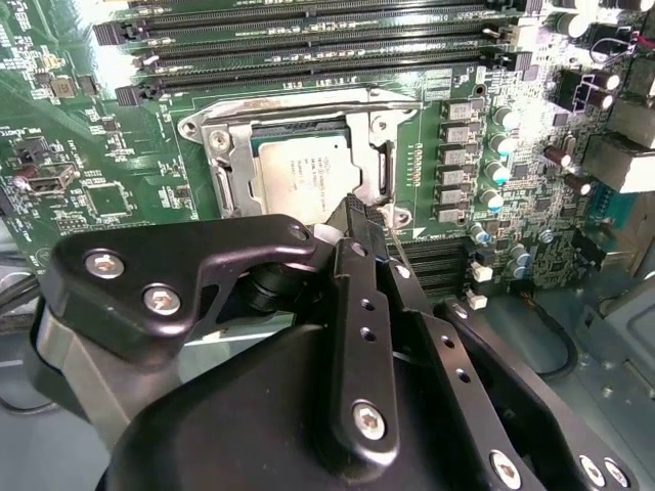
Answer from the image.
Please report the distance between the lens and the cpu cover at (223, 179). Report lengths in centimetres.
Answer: 17.8 centimetres
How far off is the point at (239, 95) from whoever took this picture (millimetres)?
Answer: 165 millimetres
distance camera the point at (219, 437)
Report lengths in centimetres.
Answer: 6.0 centimetres
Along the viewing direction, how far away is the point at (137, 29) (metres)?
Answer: 0.142 metres
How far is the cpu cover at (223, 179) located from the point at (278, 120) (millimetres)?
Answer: 36 millimetres
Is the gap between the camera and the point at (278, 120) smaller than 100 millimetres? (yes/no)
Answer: no
